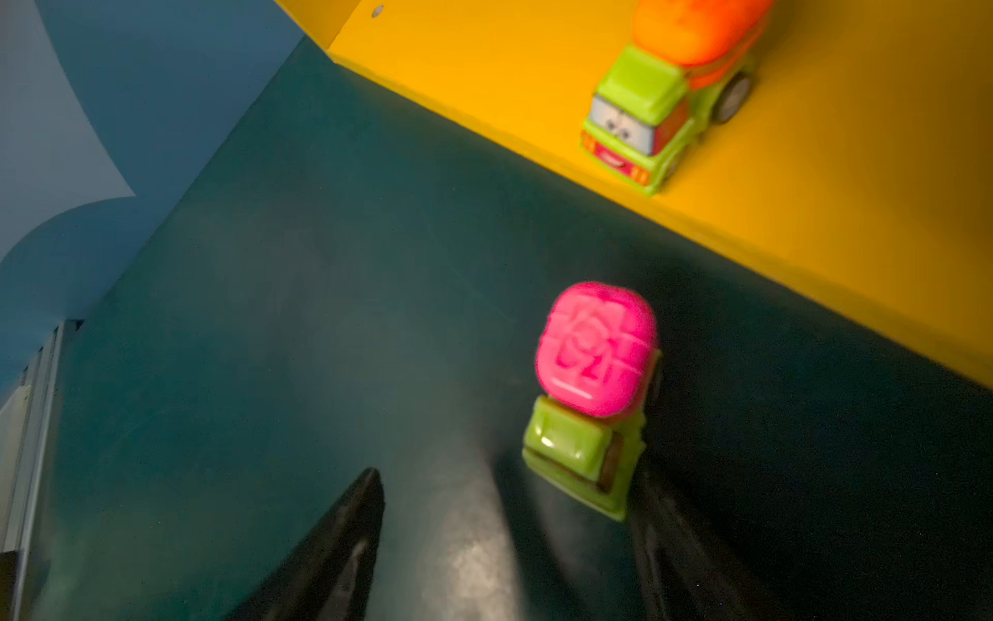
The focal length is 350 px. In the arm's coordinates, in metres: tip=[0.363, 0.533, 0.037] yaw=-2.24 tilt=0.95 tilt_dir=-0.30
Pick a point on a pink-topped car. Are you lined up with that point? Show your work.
Pink-topped car: pixel (590, 386)
Where the gripper would land if lowered straight down: (521, 485)
Offset right in the picture ≈ 0.031 m
Offset up in the picture ≈ 0.022 m
Picture right, in the arm's axes = (cos(yaw), sin(yaw)) = (cos(-2.24), sin(-2.24)) = (-0.620, -0.784)
Picture up, in the arm's axes = (-sin(yaw), cos(yaw)) = (0.784, -0.620)
Move = offset right × picture right + offset up × picture up = 0.031 × (-0.620, -0.784) + 0.022 × (0.784, -0.620) = (-0.002, -0.038) m
Target = tip + move = (0.363, 0.533) + (-0.002, -0.038) = (0.361, 0.495) m
Distance to move = √((-0.002)² + (-0.038)²) = 0.038 m
Lined up (within 0.02 m)? 0.038 ≥ 0.02, so no
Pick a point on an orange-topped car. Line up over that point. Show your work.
Orange-topped car: pixel (671, 102)
Where the gripper would land if lowered straight down: (521, 485)
Offset right in the picture ≈ 0.057 m
Offset up in the picture ≈ 0.083 m
Picture right, in the arm's axes = (cos(yaw), sin(yaw)) = (cos(-2.24), sin(-2.24)) = (-0.620, -0.784)
Picture up, in the arm's axes = (-sin(yaw), cos(yaw)) = (0.784, -0.620)
Move = offset right × picture right + offset up × picture up = 0.057 × (-0.620, -0.784) + 0.083 × (0.784, -0.620) = (0.030, -0.096) m
Target = tip + move = (0.363, 0.533) + (0.030, -0.096) = (0.393, 0.437) m
Distance to move = √(0.030² + (-0.096)²) = 0.101 m
Lined up before moving (within 0.02 m)? 0.101 ≥ 0.02, so no
